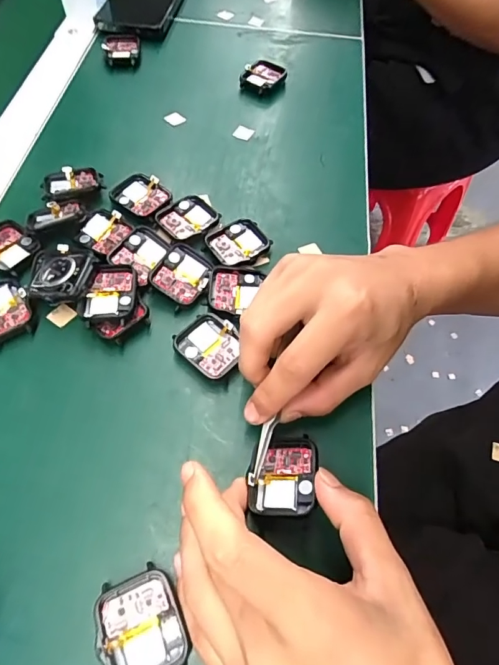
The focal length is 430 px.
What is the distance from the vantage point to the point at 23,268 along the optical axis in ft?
0.998

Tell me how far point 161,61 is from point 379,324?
1.311 ft

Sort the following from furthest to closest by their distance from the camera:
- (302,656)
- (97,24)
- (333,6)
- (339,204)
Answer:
(333,6) → (97,24) → (339,204) → (302,656)

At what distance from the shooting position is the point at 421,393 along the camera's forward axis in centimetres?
108.2

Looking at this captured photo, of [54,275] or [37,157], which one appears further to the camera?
[37,157]

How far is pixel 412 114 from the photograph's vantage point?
0.717 metres

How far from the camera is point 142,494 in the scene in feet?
0.798

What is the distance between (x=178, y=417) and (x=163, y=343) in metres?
0.052

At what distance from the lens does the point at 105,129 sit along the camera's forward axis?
395mm

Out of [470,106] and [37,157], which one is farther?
[470,106]

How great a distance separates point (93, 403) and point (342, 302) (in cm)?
16.2

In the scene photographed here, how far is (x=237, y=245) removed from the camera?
1.068 feet

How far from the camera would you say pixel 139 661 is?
0.198 m

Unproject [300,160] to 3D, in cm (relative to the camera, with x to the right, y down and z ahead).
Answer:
(4.6, -15.5, 38.7)

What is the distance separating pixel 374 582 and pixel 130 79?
478 mm

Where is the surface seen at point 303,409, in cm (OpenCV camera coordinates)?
(3.1, 4.4, 24.7)

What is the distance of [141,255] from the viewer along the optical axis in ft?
1.026

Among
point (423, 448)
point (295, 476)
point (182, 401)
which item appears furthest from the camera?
point (423, 448)

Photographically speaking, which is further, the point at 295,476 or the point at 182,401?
the point at 182,401

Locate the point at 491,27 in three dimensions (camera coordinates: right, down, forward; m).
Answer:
(0.323, -0.408, 0.574)

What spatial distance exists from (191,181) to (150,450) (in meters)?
0.234

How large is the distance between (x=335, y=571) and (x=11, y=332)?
24.1 cm

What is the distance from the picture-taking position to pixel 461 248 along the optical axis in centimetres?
32.9
